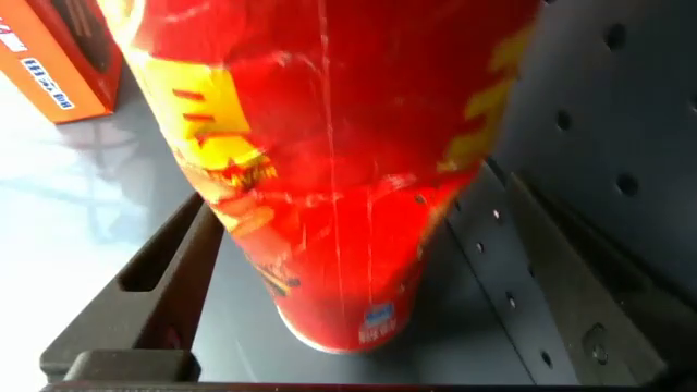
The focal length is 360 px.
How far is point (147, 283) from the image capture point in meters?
0.08

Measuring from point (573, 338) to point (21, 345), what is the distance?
0.719ft

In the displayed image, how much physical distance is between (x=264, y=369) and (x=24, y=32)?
0.770 feet

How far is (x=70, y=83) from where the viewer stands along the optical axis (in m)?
0.23

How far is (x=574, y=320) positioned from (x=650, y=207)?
3.1 cm

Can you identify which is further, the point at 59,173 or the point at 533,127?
the point at 59,173

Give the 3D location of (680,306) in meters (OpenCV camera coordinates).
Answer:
(0.068, 0.023, 0.072)

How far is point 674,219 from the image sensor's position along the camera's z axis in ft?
0.24

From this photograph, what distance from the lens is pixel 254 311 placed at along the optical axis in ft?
0.57

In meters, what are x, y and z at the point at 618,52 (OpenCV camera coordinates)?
(0.056, -0.029, 0.074)

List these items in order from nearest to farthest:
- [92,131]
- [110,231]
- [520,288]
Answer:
[520,288] < [110,231] < [92,131]

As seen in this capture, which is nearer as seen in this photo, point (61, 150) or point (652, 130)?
point (652, 130)

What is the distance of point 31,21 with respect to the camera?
0.679 ft

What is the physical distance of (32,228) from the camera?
0.20m

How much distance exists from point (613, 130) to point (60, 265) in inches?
9.43

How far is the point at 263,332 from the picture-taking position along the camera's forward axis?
0.552ft

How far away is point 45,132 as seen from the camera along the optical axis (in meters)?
0.24

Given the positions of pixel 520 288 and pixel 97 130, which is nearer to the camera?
pixel 520 288

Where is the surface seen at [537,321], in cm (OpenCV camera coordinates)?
(6.9, 4.6, 12.8)

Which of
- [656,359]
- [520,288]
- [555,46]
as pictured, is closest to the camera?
[656,359]

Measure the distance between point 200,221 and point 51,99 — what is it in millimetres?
221

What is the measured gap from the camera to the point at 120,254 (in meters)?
0.19
